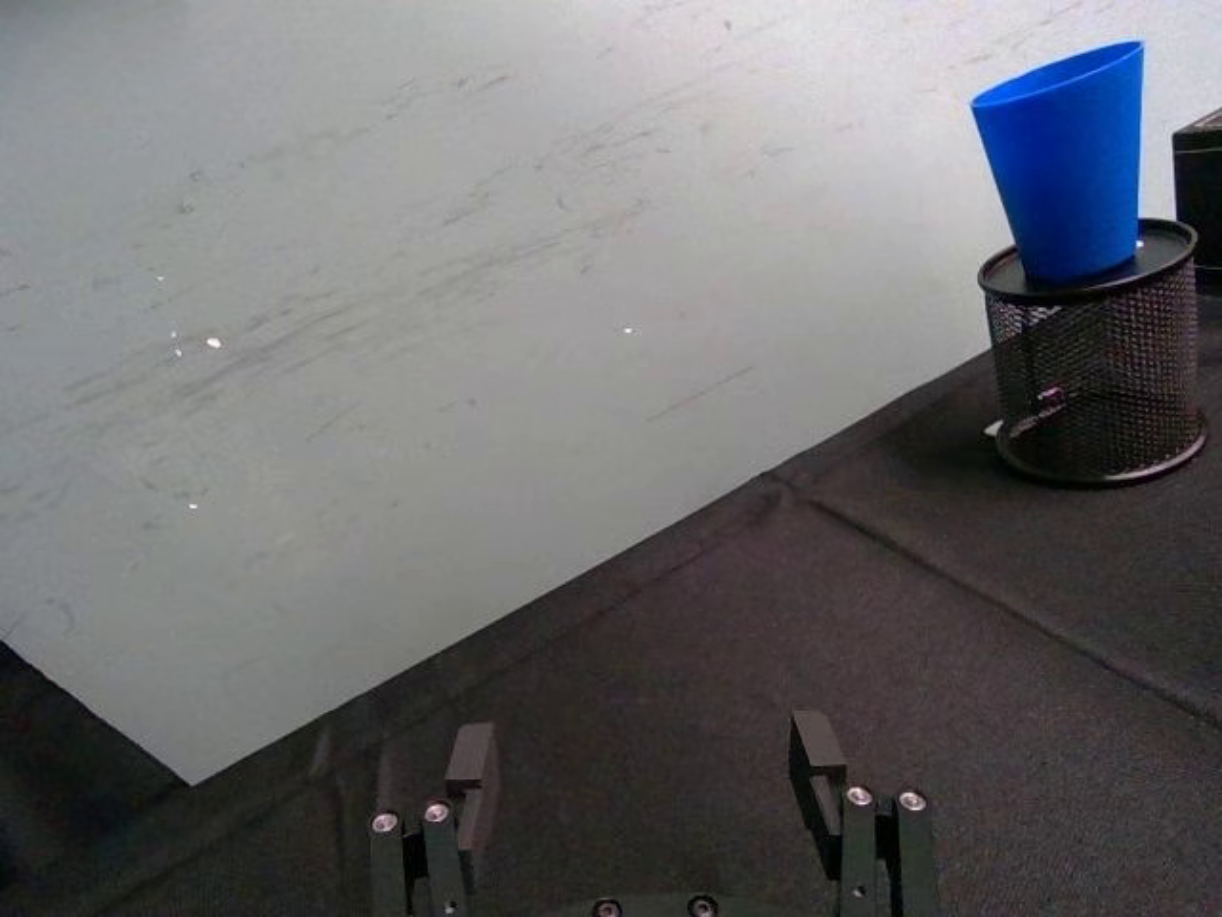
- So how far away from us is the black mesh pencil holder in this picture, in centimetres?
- 32.5cm.
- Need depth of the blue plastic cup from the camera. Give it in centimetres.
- 29.6cm.
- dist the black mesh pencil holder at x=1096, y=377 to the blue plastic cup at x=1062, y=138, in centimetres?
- 10.2cm.
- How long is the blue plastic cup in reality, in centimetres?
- 9.3cm.
